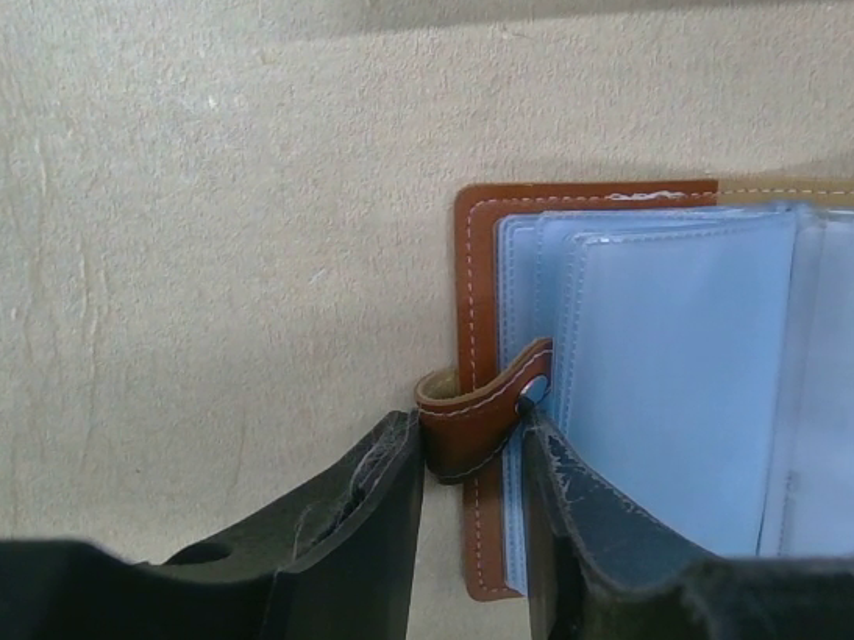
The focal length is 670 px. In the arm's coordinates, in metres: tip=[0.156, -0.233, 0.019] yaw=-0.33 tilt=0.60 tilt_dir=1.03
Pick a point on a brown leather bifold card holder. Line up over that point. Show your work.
Brown leather bifold card holder: at (475, 434)
Spot straight below the gripper: (471, 425)
Offset right in the picture ≈ 0.000 m
Offset up in the picture ≈ 0.002 m
Picture right, in the arm's axes = (cos(yaw), sin(yaw)) = (cos(-0.33), sin(-0.33)) = (0.946, -0.324)
Picture up, in the arm's axes = (-sin(yaw), cos(yaw)) = (0.324, 0.946)
Move = offset right · picture right + offset up · picture up = 0.000 · (0.946, -0.324) + 0.002 · (0.324, 0.946) = (0.001, 0.002) m
Goal = tip + move = (0.156, -0.233) + (0.001, 0.002) = (0.157, -0.231) m
Length of the move = √(0.001² + 0.002²) = 0.002 m
Lined up before moving (within 0.02 m)? 0.002 < 0.02, so yes
